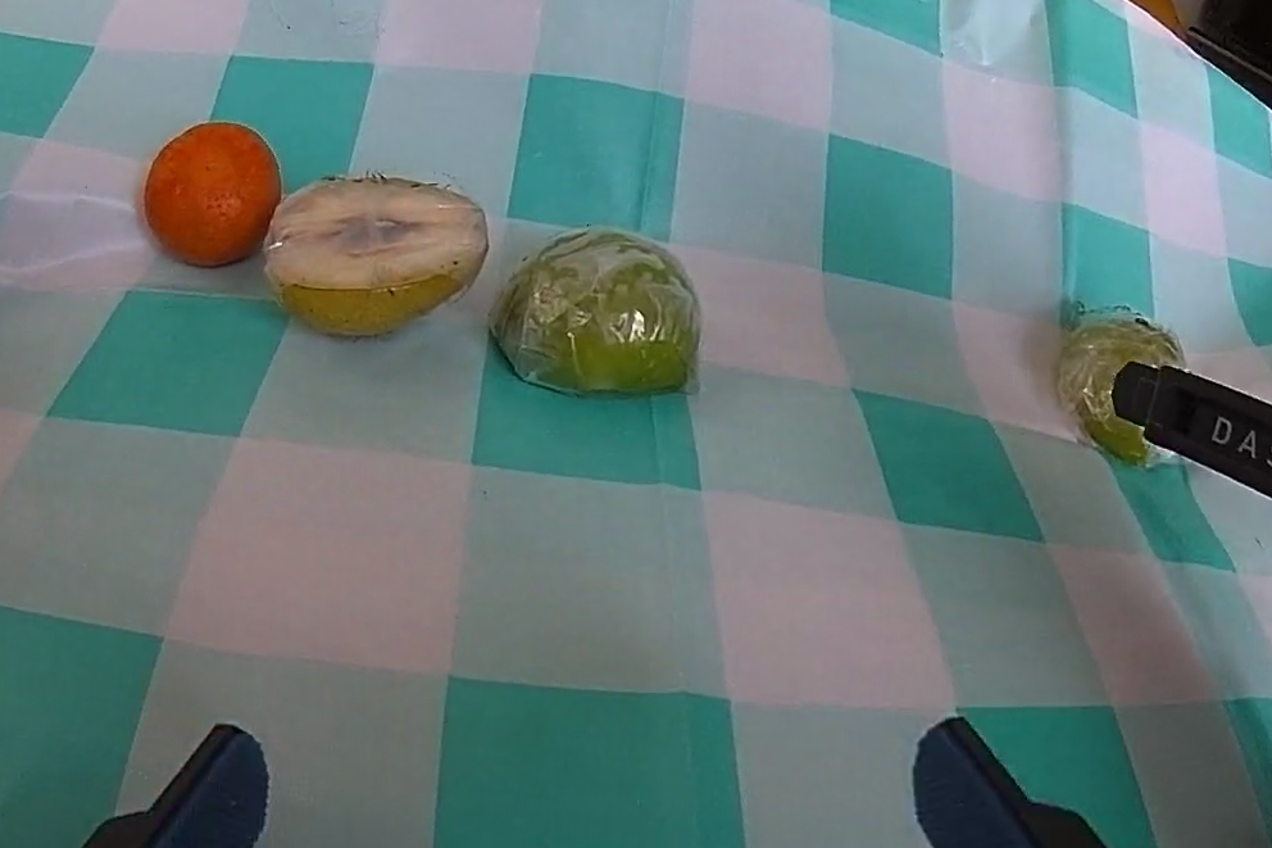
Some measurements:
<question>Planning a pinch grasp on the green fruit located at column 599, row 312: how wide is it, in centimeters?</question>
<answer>~5.5cm</answer>
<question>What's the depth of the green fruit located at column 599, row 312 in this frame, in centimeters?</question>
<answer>~19.7cm</answer>
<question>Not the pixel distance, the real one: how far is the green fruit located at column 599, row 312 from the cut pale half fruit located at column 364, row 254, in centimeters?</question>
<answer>~6.2cm</answer>
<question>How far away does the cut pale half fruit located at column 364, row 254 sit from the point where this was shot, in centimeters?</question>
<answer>~18.8cm</answer>
